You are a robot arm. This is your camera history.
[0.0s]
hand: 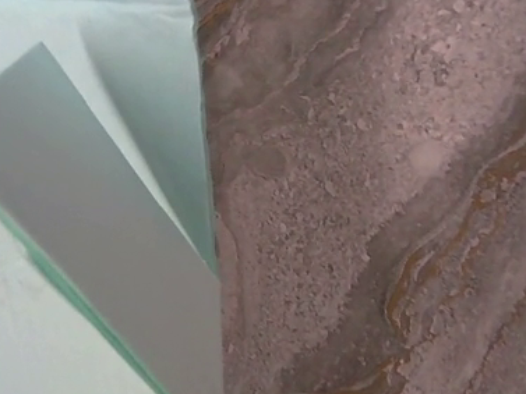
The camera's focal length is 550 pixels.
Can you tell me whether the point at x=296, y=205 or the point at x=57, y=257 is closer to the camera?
point at x=57, y=257
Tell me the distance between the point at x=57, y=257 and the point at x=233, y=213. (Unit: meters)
0.132
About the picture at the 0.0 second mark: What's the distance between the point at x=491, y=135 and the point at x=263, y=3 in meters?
0.091
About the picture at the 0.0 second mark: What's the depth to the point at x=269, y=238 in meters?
0.188
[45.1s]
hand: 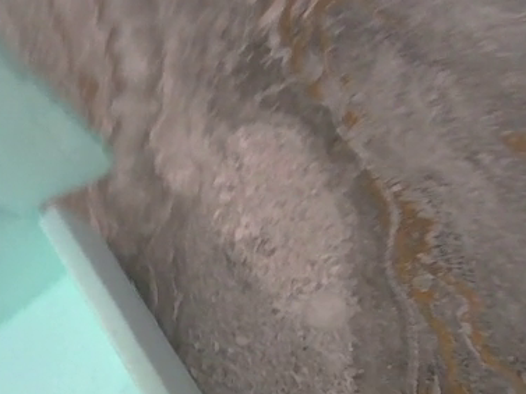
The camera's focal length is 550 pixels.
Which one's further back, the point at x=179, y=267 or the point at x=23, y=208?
point at x=179, y=267
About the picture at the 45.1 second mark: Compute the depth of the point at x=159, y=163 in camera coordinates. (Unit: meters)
0.182
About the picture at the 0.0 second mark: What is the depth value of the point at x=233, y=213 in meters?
0.182
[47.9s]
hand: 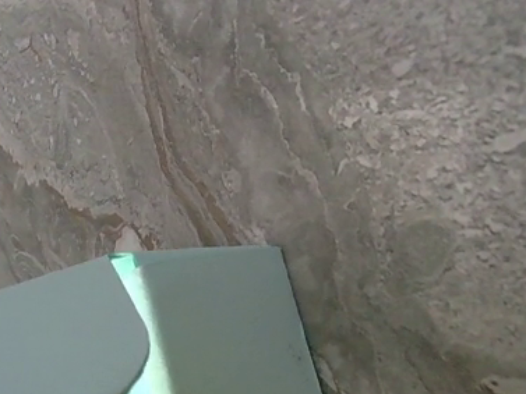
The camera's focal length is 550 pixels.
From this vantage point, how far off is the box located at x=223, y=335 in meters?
0.099
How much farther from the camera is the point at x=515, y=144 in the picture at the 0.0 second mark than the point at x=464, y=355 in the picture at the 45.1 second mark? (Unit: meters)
0.044
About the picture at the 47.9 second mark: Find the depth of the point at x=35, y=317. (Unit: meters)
0.079
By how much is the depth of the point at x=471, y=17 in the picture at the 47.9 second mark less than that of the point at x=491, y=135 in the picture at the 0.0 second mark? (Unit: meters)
0.105
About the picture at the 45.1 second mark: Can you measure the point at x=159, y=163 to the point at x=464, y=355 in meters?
0.110
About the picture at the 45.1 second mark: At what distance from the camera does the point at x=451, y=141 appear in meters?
0.173
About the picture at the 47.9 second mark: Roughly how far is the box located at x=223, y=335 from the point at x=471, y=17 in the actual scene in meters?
0.067
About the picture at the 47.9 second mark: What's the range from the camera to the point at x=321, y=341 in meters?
0.116
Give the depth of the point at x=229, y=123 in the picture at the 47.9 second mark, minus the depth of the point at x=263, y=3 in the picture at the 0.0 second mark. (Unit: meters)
-0.036
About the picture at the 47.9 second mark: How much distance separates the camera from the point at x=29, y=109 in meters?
0.212
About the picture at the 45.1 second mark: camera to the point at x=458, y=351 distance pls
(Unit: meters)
0.156
